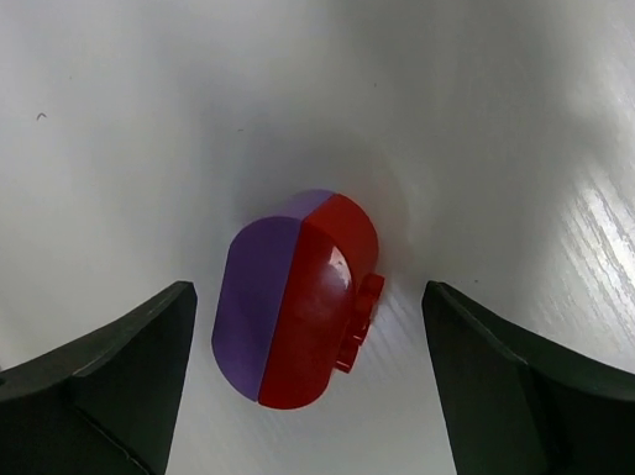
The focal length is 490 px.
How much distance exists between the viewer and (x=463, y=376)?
113mm

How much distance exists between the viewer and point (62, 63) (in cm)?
17.3

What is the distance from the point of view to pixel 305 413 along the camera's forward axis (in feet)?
0.610

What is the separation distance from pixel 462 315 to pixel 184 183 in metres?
0.106

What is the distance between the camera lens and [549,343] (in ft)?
0.310

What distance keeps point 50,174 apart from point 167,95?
0.065 metres

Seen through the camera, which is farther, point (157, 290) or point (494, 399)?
point (157, 290)

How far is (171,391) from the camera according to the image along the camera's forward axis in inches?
4.83

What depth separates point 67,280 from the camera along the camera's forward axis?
205 mm

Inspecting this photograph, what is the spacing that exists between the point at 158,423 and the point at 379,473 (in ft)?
0.335

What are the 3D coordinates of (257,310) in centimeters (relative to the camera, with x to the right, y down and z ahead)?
(-1.6, 2.0, 13.2)

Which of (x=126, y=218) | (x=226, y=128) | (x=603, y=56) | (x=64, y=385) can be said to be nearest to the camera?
(x=64, y=385)

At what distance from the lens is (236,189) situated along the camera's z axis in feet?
0.543

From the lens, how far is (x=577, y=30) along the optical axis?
4.75 inches

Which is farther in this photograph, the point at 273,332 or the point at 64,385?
the point at 273,332

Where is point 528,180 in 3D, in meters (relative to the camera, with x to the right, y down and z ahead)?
(0.059, -0.016, 0.135)

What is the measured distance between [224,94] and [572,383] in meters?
0.128

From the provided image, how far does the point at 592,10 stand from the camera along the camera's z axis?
118 mm

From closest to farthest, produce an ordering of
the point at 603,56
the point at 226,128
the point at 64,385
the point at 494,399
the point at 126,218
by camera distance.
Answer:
the point at 64,385 < the point at 494,399 < the point at 603,56 < the point at 226,128 < the point at 126,218

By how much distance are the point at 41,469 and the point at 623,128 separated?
14.3 cm

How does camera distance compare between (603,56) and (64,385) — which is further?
(603,56)

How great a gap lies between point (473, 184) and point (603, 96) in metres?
0.039

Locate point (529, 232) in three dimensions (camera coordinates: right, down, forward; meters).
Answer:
(0.061, -0.001, 0.140)
